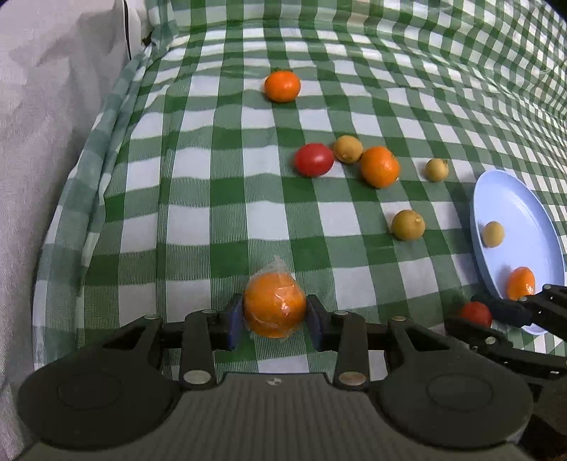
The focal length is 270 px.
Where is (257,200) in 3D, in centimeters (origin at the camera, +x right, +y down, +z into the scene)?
(-1.6, -2.8, 21.3)

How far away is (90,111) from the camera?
7.58 inches

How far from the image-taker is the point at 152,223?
7.66 inches

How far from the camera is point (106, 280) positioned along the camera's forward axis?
0.547 feet

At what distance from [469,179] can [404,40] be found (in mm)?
339

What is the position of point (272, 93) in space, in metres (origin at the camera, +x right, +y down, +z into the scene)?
(-0.005, -0.152, 0.253)

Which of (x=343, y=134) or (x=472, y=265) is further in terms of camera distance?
(x=343, y=134)

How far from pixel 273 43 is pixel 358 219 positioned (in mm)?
306

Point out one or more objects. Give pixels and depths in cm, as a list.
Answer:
- big orange (380, 167): 21.6 cm
- yellow fruit (348, 149): 22.7 cm

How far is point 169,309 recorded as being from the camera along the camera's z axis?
0.167m

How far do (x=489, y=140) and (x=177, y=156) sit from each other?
43.1 centimetres

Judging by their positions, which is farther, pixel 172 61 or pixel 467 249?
pixel 172 61

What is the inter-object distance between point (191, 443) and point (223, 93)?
302mm

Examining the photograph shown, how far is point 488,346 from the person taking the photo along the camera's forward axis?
0.374ft

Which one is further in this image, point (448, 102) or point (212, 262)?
point (448, 102)

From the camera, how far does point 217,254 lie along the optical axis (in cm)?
19.0

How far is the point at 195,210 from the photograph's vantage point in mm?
202

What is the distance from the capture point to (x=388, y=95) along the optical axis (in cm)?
29.1
